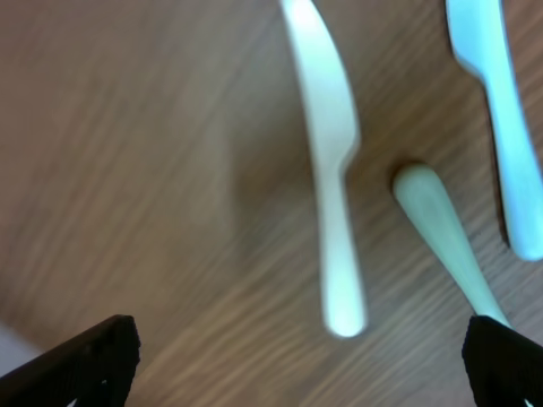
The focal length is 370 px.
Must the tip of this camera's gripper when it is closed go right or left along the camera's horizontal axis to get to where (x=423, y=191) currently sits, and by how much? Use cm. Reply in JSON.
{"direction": "right", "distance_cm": 6.9}

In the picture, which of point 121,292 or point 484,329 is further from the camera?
point 121,292

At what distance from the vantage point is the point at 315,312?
0.693 ft

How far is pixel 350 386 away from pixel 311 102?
0.556 feet

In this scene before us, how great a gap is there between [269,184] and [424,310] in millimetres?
111

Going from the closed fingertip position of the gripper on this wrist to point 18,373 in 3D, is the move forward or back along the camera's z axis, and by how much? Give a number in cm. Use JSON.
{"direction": "back", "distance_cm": 2.8}

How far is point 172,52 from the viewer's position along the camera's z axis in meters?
0.183

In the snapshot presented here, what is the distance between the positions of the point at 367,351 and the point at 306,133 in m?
0.131

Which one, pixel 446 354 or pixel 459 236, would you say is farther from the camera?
pixel 446 354

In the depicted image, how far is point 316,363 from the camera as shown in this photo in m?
0.221

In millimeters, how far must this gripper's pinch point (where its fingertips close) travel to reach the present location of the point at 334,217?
106

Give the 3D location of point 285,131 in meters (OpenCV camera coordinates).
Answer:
(0.007, -0.036, 0.185)

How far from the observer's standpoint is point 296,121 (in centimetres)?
18.2

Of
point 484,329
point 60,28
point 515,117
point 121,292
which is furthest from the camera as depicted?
point 121,292

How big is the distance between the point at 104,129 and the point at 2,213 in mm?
86

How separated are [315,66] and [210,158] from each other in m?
0.070

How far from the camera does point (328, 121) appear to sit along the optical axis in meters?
0.179

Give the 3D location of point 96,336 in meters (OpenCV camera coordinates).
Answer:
(-0.037, 0.028, 0.081)

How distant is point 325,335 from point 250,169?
10.7 cm

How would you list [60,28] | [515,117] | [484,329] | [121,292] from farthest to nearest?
[121,292]
[60,28]
[515,117]
[484,329]

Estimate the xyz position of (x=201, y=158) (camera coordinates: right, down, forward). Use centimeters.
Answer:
(-3.6, -2.3, 19.6)

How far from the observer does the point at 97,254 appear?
8.76 inches

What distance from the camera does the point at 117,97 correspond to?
0.635 ft

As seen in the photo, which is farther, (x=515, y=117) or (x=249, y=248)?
(x=249, y=248)

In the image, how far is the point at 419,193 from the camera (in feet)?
0.583

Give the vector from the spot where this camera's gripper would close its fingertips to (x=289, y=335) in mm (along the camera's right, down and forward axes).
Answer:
(5, 44, 123)

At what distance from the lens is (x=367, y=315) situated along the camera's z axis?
20.6 cm
